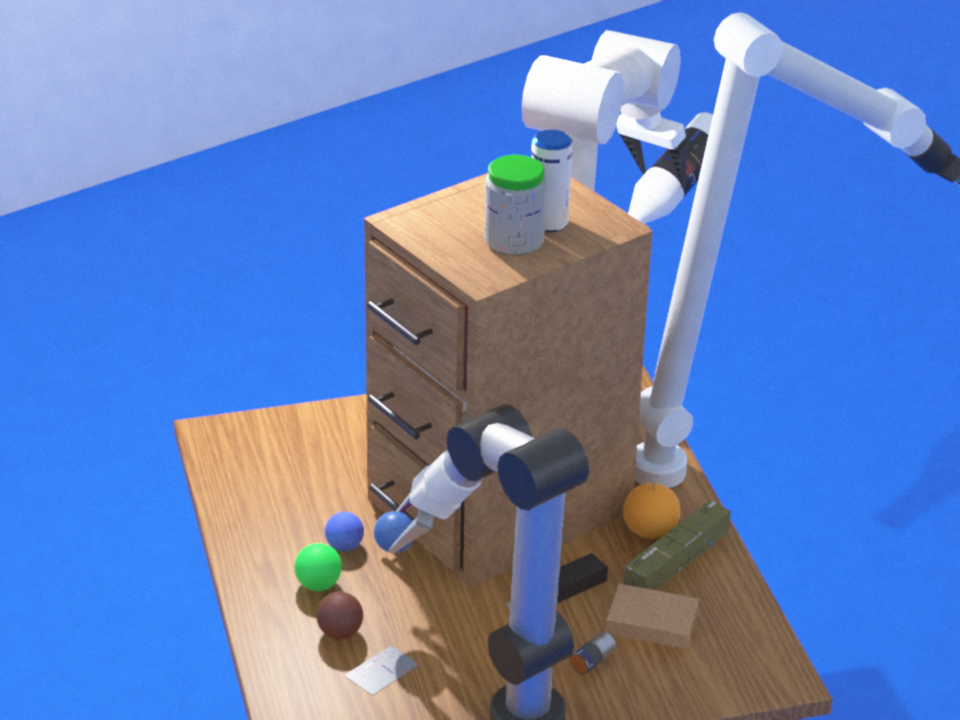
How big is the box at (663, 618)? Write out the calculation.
True span ≈ 11.5 cm
Opposite edges: (610, 608), (693, 624)
Span in pixels = sqrt((693 - 610)^2 + (624 - 608)^2) = 85 px
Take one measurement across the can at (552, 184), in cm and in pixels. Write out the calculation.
True span ≈ 14.0 cm
Opposite edges: (552, 129), (552, 231)
Span in pixels = 231 - 129 = 102 px
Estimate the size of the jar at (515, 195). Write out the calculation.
True span ≈ 13.1 cm
Opposite edges: (514, 254), (516, 155)
Span in pixels = sqrt((516 - 514)^2 + (254 - 155)^2) = 99 px
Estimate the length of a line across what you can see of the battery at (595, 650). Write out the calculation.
True span ≈ 6.9 cm
Opposite edges: (573, 668), (612, 637)
Span in pixels = sqrt((612 - 573)^2 + (668 - 637)^2) = 50 px
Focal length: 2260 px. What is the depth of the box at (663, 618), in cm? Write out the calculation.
Distance = focal length * true span / span in pixels = 2260 * 11.5 / 85 = 305.8 cm
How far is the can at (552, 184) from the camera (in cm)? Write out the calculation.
Distance = focal length * true span / span in pixels = 2260 * 14.0 / 102 = 310.2 cm
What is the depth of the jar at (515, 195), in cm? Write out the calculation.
Distance = focal length * true span / span in pixels = 2260 * 13.1 / 99 = 299.1 cm
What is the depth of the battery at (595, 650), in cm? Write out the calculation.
Distance = focal length * true span / span in pixels = 2260 * 6.9 / 50 = 311.9 cm
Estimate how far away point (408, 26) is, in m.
5.786
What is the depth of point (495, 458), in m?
2.799
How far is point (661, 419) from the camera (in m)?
3.321
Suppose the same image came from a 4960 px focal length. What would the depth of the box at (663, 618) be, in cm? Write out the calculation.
Distance = focal length * true span / span in pixels = 4960 * 11.5 / 85 = 671.1 cm
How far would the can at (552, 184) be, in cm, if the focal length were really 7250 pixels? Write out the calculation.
Distance = focal length * true span / span in pixels = 7250 * 14.0 / 102 = 995.1 cm
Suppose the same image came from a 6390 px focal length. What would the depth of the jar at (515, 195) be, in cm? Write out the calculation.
Distance = focal length * true span / span in pixels = 6390 * 13.1 / 99 = 845.5 cm
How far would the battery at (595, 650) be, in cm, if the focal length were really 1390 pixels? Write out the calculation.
Distance = focal length * true span / span in pixels = 1390 * 6.9 / 50 = 191.8 cm
